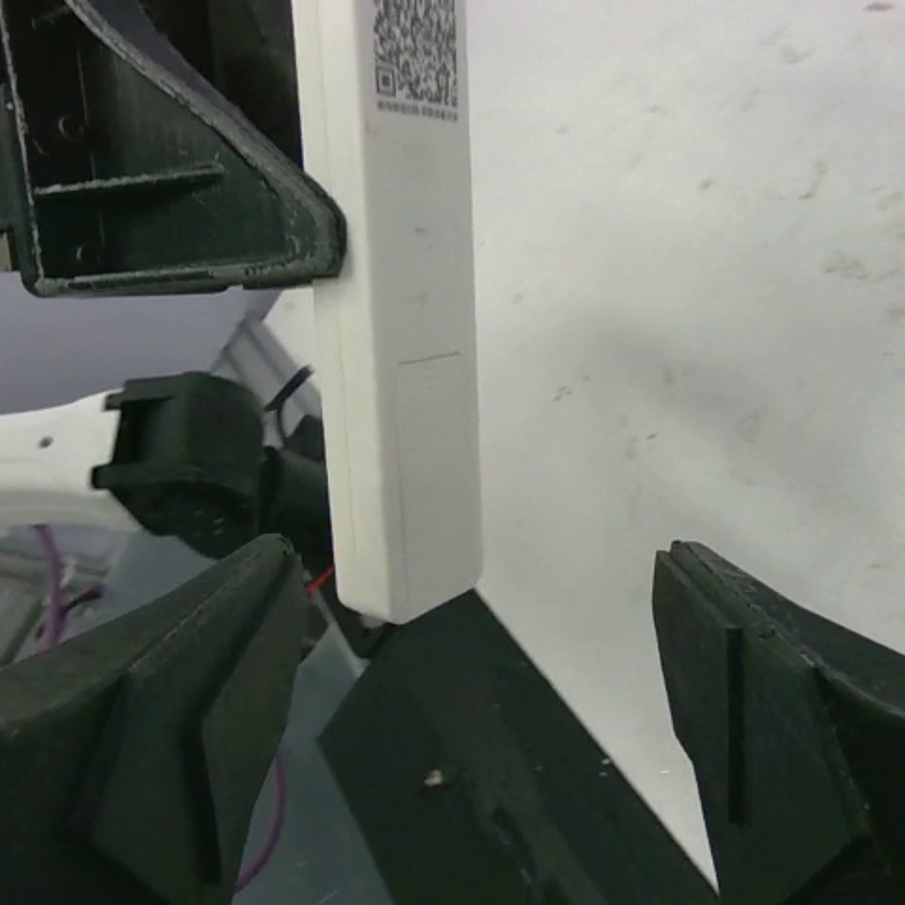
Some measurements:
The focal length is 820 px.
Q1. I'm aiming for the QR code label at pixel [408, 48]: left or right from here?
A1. I'd say left.

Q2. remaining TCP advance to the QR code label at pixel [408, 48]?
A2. Close to 8.8cm.

